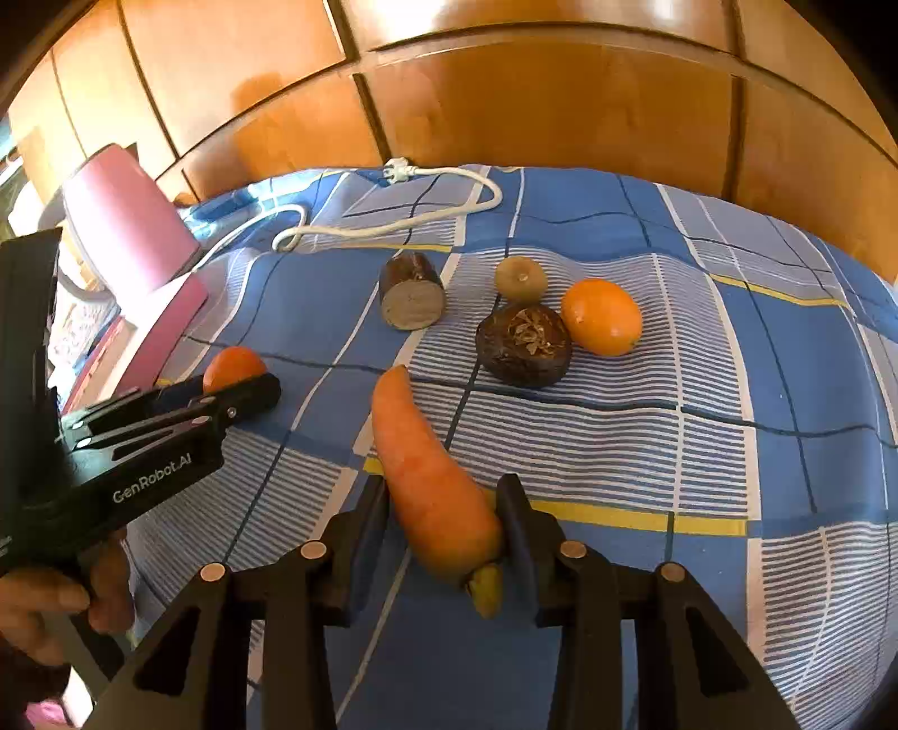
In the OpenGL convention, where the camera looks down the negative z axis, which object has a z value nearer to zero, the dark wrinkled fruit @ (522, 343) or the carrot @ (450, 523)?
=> the carrot
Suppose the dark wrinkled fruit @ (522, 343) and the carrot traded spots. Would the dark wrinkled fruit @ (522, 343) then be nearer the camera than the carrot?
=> yes
